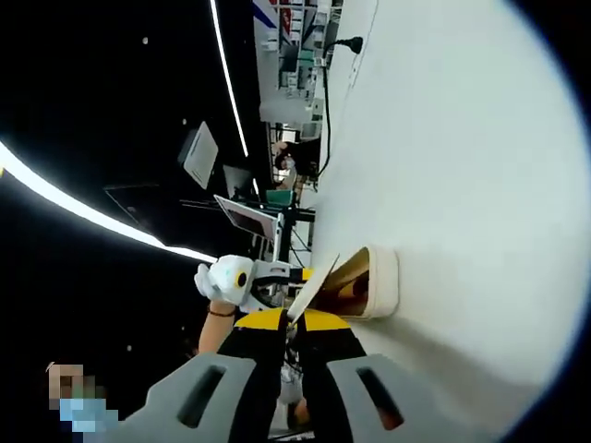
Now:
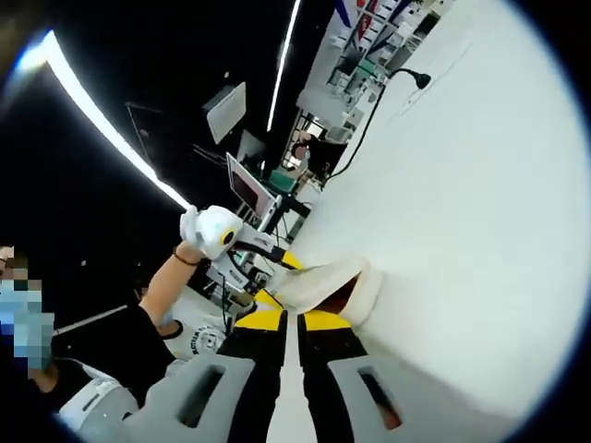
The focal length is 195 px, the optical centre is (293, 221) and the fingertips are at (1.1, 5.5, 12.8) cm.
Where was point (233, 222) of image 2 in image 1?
[241, 264]
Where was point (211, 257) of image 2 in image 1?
[236, 302]
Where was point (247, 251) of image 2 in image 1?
[271, 283]
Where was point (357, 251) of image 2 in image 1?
[370, 239]
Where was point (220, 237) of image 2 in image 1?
[233, 282]
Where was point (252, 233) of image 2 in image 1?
[266, 266]
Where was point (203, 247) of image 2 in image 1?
[225, 296]
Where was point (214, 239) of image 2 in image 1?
[229, 285]
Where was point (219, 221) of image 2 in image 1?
[228, 268]
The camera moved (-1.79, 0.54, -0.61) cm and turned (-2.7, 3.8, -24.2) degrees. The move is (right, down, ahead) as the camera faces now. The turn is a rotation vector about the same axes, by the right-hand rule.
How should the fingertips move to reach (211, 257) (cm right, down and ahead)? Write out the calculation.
Same point in image 1: (236, 302)
Lens distortion: small
With the camera's turn undone = (236, 302) rotated by (2.7, -3.8, 24.2) degrees = (196, 260)
Shift in x = 196 − 211 = -15 px
Pixels from centre = 196 − 293 = -97 px
Depth = (focal length × move right − pixels from centre × move ahead) / shift = (195 × (-1.79) − (-97) × (-0.61)) / (-15) = (-349.05 − 59.17) / (-15) = -408.22 / (-15) = 27.2 cm
Right of the camera ≈ -12.5 cm
Down from the camera ≈ 5.4 cm
From the fingertips = (right, down, depth) − fingertips = (-12.5, 5.4, 27.2) − (1.1, 5.5, 12.8) = (-13.6, -0.1, 14.4) cm
Would closing now pinch that exact spot? no
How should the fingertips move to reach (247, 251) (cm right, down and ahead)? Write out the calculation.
Same point in image 1: (271, 283)
Lens distortion: too large to triangulate
Depth by eye ≈ 31.3 cm
Right of the camera ≈ -7.6 cm
Down from the camera ≈ 5.0 cm
From the fingertips = (right, down, depth) − fingertips = (-7.6, 5.0, 31.3) − (1.1, 5.5, 12.8) = (-8.7, -0.5, 18.5) cm
Would closing now pinch that exact spot? no
